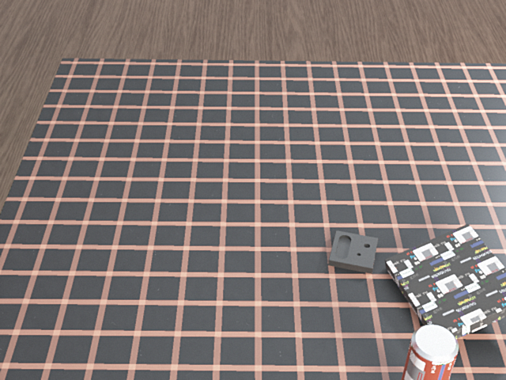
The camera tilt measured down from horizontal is 40°.
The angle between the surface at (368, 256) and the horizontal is 0°.
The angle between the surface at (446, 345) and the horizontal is 0°.
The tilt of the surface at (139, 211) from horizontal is 0°.
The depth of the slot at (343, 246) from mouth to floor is 6 millimetres.
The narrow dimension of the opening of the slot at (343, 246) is 19 millimetres.
